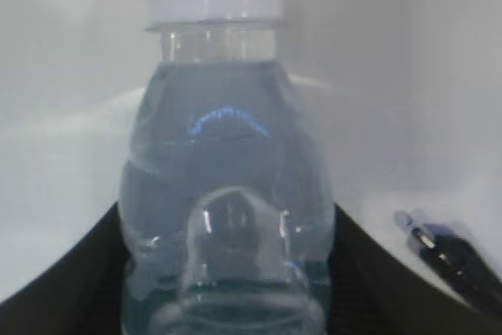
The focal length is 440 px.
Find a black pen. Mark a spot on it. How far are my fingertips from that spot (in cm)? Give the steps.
Where the fingertips would meet: pixel (225, 231), depth: about 12.0 cm
Black pen: pixel (447, 253), depth: about 16.0 cm
Ahead = object depth - fingertip depth = 16.0 - 12.0 = 4.0 cm
Right of the fingertips: about 8.1 cm
Down from the fingertips: about 1.8 cm
Total distance = sqrt(ahead^2 + right^2 + down^2) = sqrt(4.0^2 + 8.1^2 + 1.8^2) = 9.2 cm
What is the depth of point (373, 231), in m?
0.167
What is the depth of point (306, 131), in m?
0.165
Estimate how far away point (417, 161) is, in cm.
16.6
